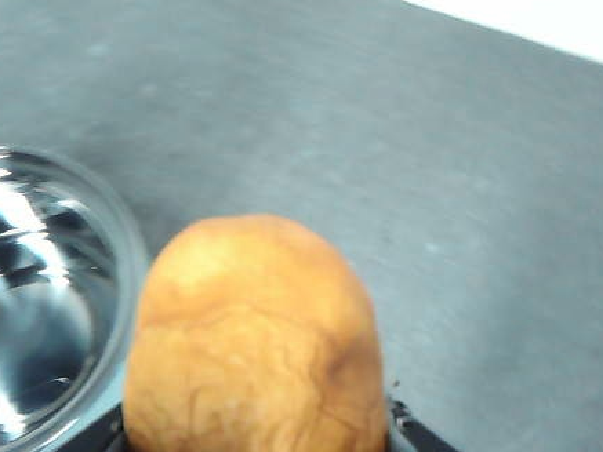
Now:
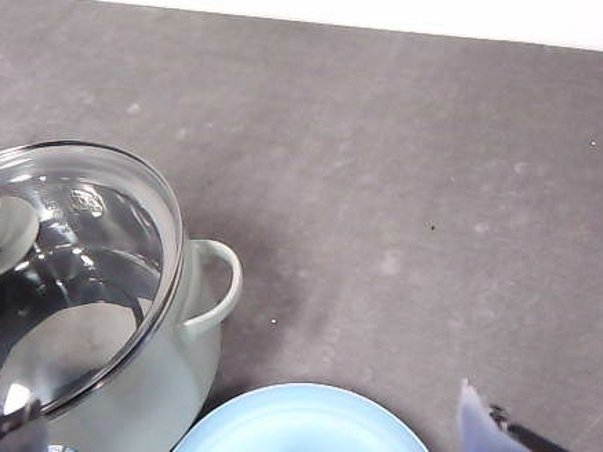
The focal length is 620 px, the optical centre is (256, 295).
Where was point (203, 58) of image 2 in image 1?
out of view
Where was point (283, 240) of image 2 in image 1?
hidden
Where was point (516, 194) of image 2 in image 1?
[473, 215]
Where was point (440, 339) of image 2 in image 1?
hidden
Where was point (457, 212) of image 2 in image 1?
[414, 227]
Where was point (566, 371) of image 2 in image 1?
[484, 406]
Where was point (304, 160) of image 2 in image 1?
[273, 144]
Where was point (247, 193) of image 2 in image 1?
[212, 175]
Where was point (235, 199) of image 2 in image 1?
[198, 179]
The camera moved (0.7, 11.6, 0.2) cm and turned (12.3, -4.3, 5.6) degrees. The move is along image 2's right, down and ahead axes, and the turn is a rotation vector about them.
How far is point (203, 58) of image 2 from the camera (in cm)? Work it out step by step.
Match in image 1: out of view, so can't triangulate
Depth by eye ≈ 74.6 cm
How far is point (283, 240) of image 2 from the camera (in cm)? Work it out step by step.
Match in image 1: hidden, so can't triangulate
Depth by eye ≈ 56.3 cm
